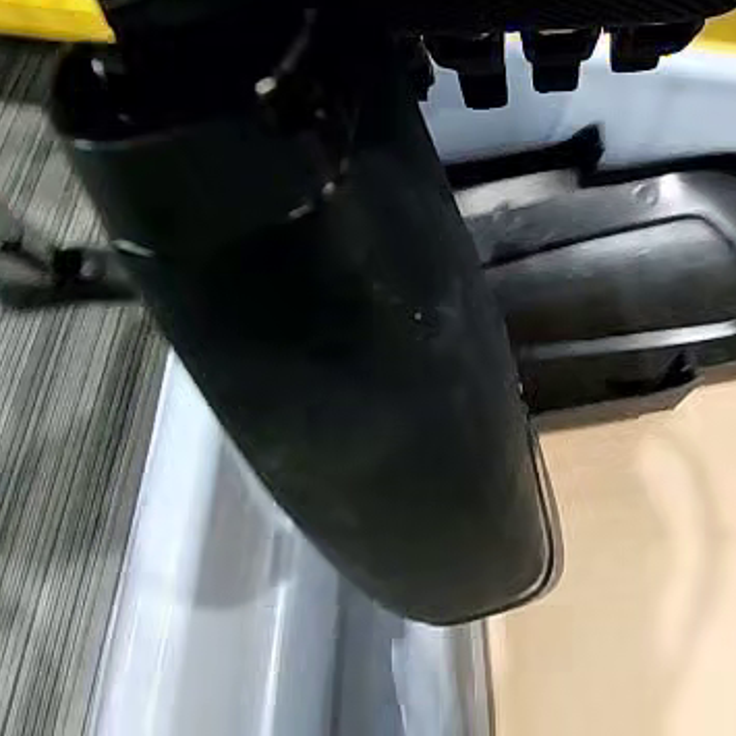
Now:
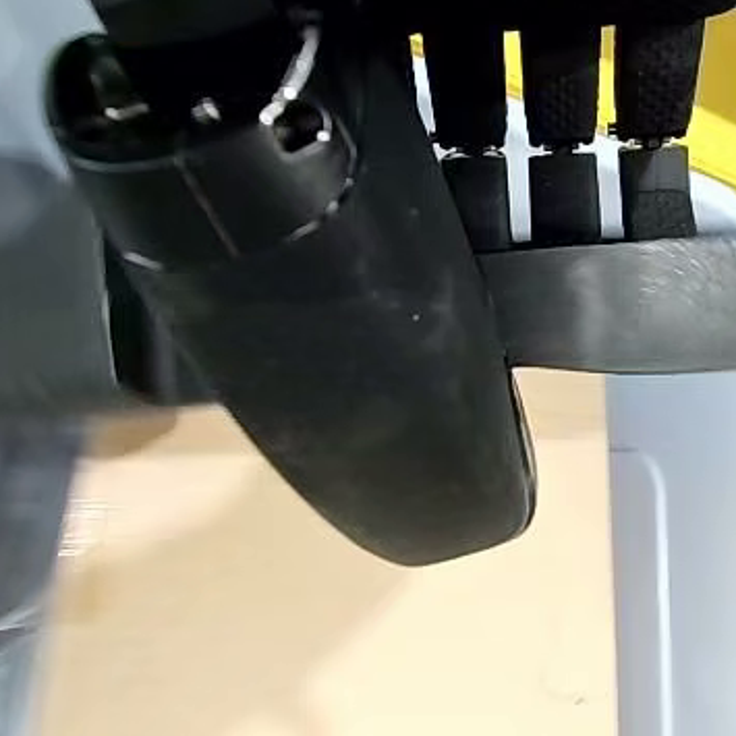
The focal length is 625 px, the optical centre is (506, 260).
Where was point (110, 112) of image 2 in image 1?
on the gripper
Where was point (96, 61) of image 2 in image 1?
on the gripper
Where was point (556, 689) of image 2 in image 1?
out of view
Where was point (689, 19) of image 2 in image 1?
on the gripper
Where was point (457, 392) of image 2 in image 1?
on the gripper
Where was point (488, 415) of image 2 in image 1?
on the gripper
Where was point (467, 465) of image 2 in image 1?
on the gripper
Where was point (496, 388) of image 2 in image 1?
on the gripper
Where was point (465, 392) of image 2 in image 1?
on the gripper
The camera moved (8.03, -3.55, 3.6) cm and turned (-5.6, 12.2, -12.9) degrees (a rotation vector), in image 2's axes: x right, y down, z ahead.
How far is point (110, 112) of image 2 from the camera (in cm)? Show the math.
In image 1: it moves with the camera, so can't triangulate
Depth by eye ≈ 5.4 cm
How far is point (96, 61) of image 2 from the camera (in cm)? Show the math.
In image 1: it moves with the camera, so can't triangulate
Depth by eye ≈ 5.5 cm
